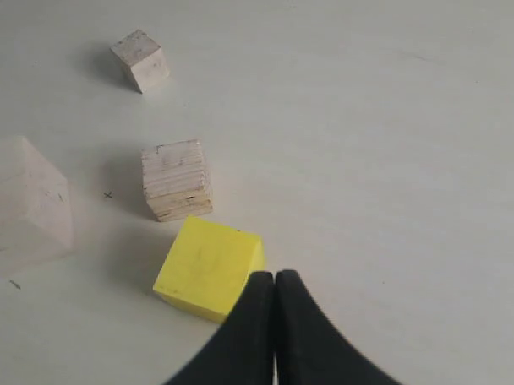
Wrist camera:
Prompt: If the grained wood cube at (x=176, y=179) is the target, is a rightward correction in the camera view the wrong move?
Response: yes

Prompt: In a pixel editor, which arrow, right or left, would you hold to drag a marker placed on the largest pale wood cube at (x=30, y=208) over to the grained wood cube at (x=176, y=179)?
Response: right

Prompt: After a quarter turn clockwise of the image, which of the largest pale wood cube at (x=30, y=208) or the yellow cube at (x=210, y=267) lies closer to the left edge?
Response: the yellow cube

